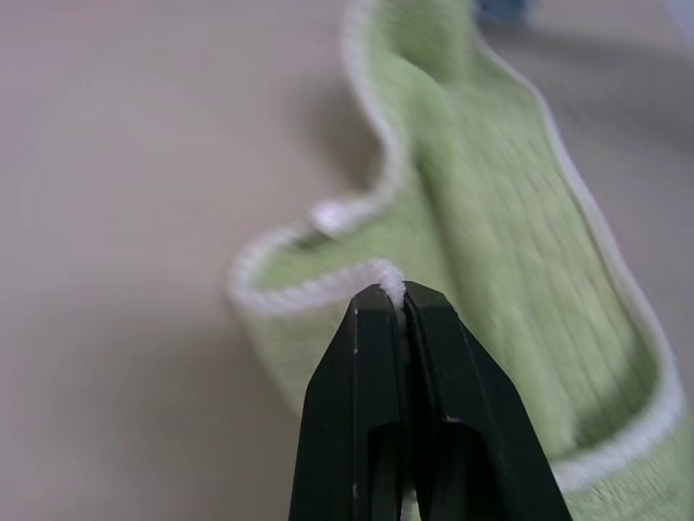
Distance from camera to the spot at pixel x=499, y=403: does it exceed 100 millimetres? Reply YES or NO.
NO
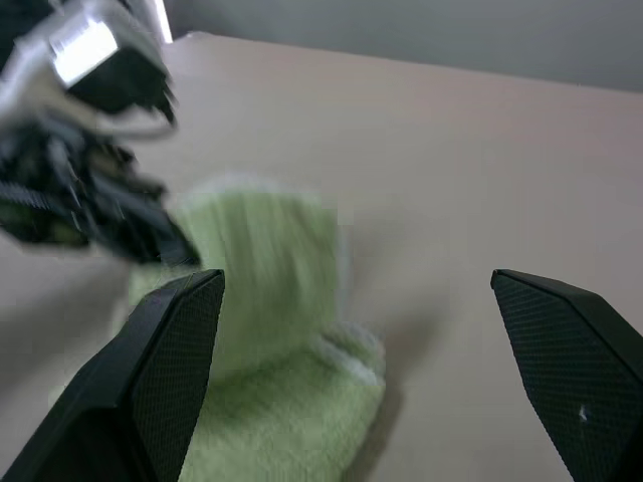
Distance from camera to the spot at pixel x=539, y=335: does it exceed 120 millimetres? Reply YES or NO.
NO
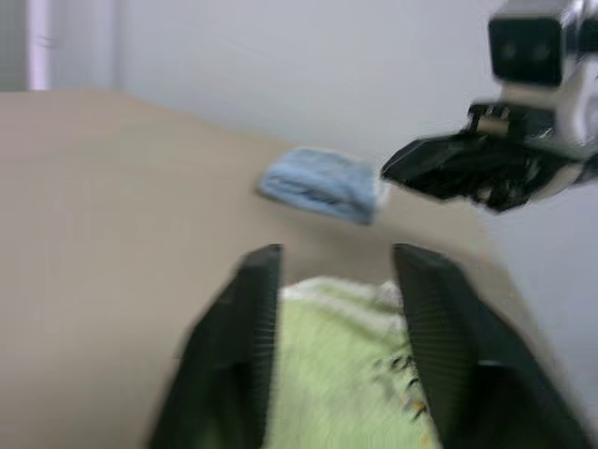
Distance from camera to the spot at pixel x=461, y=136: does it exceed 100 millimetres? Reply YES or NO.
YES
